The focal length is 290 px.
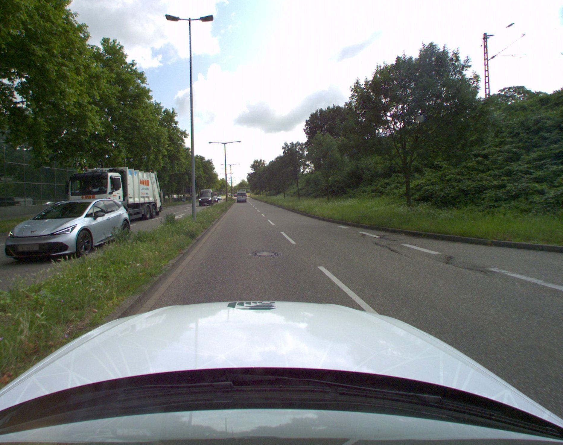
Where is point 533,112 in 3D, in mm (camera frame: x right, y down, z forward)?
(16323, -7198, 20463)

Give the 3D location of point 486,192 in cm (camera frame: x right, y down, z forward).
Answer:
(957, -147, 1497)

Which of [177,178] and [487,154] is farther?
[177,178]

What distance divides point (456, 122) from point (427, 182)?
243 inches

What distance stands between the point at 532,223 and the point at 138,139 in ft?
92.9

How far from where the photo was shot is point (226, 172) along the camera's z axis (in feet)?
155

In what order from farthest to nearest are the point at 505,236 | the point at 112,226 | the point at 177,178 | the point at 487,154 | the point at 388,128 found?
the point at 177,178
the point at 487,154
the point at 388,128
the point at 505,236
the point at 112,226

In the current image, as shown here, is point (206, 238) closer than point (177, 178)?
Yes

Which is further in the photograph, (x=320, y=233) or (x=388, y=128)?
(x=388, y=128)

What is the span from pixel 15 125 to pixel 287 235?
16392mm

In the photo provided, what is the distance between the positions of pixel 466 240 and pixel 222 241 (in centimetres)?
785

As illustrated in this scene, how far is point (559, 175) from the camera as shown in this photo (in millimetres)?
14398

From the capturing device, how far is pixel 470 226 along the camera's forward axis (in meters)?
10.6

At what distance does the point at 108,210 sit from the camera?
8.78 meters

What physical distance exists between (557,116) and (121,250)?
896 inches

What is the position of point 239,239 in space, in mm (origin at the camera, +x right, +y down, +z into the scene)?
(-1529, 588, 10229)

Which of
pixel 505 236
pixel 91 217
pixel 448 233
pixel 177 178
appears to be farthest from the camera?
pixel 177 178

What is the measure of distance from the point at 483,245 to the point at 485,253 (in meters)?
1.52

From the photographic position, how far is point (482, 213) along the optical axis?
13412 mm

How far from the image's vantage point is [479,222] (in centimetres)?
1194

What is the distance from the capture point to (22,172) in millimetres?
38129

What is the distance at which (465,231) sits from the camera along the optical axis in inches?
416

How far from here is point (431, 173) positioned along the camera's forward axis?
2327 centimetres
